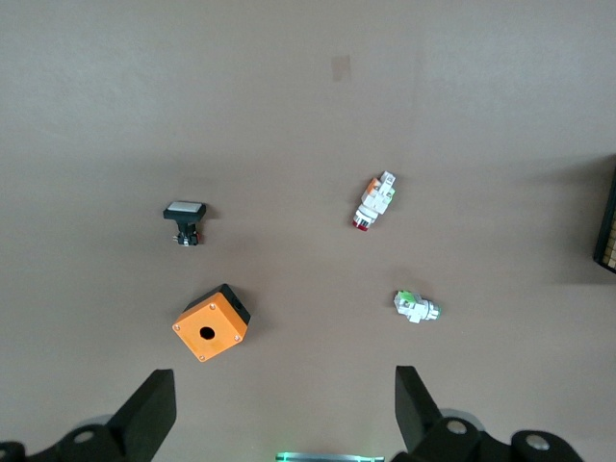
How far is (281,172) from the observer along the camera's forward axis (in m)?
0.511

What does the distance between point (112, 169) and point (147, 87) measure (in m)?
0.126

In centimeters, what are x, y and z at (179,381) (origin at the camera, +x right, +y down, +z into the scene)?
(-22.4, 24.9, 63.1)

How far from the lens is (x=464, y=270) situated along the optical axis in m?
0.546

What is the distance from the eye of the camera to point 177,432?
0.667m

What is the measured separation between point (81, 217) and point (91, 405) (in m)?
0.351

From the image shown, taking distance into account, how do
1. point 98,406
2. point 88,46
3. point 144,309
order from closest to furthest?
point 88,46, point 144,309, point 98,406

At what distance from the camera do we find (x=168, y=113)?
491 mm

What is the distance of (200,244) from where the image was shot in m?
0.550

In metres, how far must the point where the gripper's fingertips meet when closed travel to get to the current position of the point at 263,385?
0.505

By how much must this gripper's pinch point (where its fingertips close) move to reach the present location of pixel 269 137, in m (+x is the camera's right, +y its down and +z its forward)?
(-0.044, -0.193, 0.332)

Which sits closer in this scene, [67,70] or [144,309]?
[67,70]

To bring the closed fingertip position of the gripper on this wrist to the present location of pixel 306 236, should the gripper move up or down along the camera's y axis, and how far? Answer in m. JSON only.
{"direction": "up", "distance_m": 0.061}

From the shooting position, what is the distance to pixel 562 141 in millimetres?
483

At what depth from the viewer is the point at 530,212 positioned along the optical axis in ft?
1.687

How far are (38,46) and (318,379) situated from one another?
617 millimetres

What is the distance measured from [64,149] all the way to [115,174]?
0.247 ft

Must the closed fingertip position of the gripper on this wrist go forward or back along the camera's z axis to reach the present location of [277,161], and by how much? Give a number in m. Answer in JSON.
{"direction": "forward", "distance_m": 0.342}

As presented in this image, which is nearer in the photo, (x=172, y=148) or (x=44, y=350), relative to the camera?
(x=172, y=148)

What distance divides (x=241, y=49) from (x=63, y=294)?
1.518ft

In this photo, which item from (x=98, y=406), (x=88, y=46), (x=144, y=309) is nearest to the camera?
(x=88, y=46)

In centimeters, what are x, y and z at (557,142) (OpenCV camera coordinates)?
(32.3, -12.1, 48.3)

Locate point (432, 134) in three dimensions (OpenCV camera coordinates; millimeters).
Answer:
(159, -132, 487)

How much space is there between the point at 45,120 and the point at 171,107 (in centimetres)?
17.7

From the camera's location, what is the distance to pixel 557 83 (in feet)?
1.512

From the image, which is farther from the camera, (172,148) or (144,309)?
(144,309)

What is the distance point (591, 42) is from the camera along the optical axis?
44.6 cm
